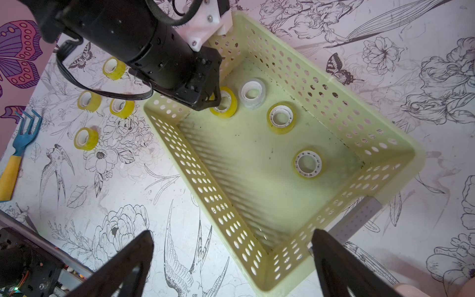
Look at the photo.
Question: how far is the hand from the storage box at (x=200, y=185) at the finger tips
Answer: about 14.8 centimetres

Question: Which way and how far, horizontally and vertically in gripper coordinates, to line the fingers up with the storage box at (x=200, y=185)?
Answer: left 4.8 centimetres and down 6.3 centimetres

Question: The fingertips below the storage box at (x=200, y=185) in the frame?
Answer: yes

